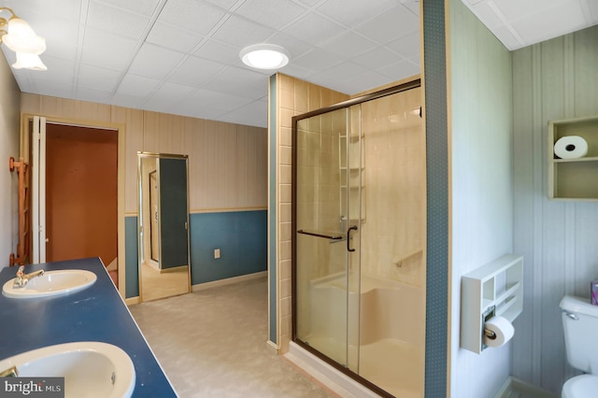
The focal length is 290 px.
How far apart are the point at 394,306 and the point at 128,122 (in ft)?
11.4

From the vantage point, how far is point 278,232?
8.00ft

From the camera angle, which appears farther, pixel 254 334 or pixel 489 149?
pixel 254 334

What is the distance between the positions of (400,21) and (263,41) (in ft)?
2.76

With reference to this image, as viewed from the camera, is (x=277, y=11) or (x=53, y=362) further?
(x=277, y=11)

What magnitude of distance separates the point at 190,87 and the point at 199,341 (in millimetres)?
2328

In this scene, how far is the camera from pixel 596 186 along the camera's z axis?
1663mm

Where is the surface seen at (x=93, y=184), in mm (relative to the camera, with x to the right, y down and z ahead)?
(-2832, -200, 4035)

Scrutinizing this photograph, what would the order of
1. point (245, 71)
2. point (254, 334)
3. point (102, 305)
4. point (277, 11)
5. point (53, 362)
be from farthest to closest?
point (254, 334) → point (245, 71) → point (277, 11) → point (102, 305) → point (53, 362)

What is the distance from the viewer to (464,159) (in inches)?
56.4

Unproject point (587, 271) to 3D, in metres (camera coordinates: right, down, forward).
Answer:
(1.67, 0.42, 1.70)

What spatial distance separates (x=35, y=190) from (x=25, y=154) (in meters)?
0.90

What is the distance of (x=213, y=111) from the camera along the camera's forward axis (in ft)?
11.8

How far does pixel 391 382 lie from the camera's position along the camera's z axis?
201 centimetres

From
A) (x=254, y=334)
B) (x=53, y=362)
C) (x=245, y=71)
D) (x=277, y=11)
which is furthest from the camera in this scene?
(x=254, y=334)

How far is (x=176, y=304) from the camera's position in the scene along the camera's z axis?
11.5 feet

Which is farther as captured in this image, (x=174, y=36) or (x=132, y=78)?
(x=132, y=78)

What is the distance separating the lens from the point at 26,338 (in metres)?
1.02

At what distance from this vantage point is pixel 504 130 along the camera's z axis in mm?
1846

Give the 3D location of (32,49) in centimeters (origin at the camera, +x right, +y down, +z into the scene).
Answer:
(-118, -66, 130)

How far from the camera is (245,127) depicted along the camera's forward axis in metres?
4.41

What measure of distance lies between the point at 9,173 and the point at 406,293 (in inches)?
129

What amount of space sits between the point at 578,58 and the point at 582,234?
3.38 ft
